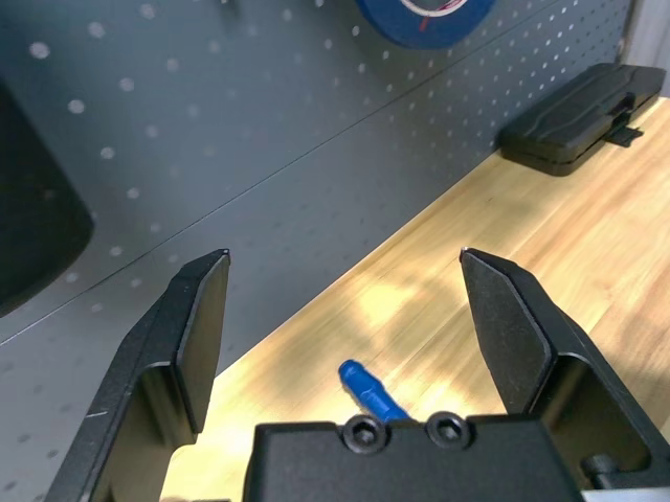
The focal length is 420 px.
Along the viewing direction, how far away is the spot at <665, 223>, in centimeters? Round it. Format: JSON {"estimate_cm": 37}
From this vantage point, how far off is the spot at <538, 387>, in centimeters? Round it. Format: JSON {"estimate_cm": 9}
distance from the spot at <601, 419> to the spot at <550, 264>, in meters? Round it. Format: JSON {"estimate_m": 0.32}
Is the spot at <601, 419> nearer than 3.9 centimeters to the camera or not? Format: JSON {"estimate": false}
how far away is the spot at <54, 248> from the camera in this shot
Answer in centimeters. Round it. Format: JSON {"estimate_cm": 11}
